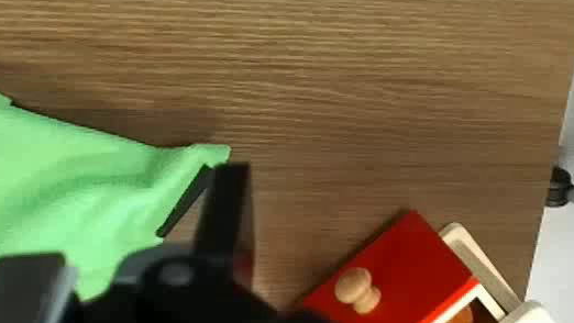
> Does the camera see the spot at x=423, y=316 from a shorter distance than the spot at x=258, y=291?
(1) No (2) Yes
(2) Yes
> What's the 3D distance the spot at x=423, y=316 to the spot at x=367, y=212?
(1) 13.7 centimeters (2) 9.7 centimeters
(2) 9.7 centimeters
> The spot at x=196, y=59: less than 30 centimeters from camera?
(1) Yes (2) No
(2) No
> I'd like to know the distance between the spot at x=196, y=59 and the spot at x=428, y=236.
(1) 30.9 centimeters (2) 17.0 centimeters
(2) 17.0 centimeters
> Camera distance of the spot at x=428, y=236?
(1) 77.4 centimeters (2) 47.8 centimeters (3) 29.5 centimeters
(2) 47.8 centimeters
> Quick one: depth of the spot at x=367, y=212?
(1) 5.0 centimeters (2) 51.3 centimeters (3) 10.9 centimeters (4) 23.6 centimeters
(2) 51.3 centimeters
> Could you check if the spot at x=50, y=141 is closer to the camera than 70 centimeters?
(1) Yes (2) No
(1) Yes
